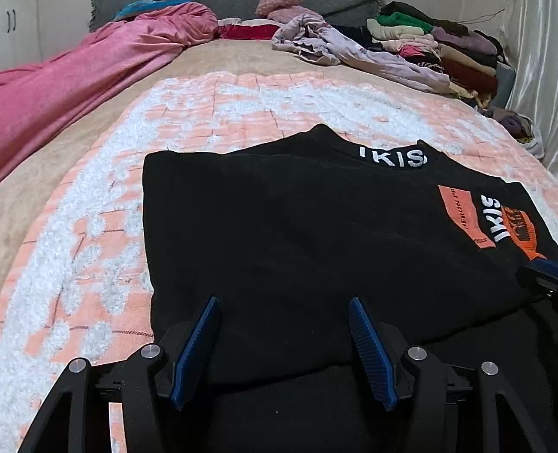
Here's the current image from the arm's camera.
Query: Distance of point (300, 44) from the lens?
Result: About 72.9 centimetres.
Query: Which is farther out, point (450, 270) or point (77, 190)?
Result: Point (77, 190).
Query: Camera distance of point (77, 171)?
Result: About 21.7 centimetres.
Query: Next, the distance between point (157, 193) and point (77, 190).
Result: About 11.8 centimetres.
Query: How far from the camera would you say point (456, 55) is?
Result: About 116.0 centimetres.
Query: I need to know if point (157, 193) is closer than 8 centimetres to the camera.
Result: No.
